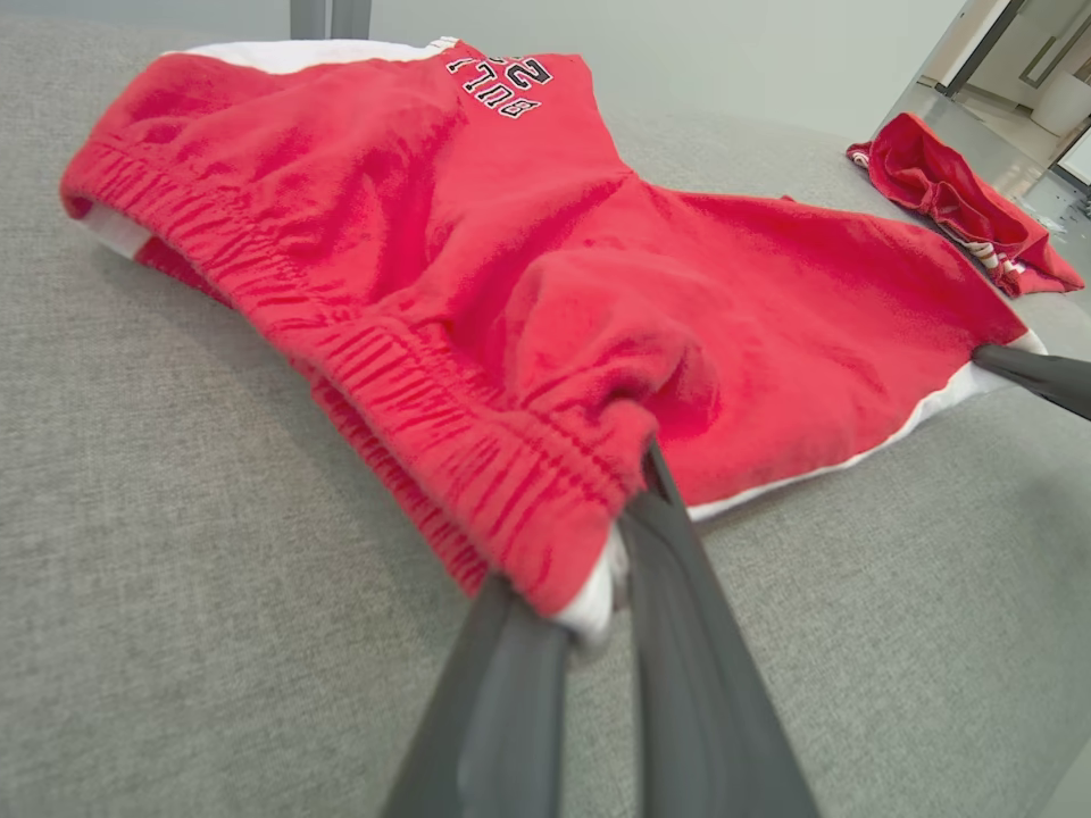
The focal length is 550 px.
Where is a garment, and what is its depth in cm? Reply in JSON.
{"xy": [924, 177], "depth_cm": 44.2}
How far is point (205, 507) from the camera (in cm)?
12.8
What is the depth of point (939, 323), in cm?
24.8
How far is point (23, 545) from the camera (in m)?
0.111
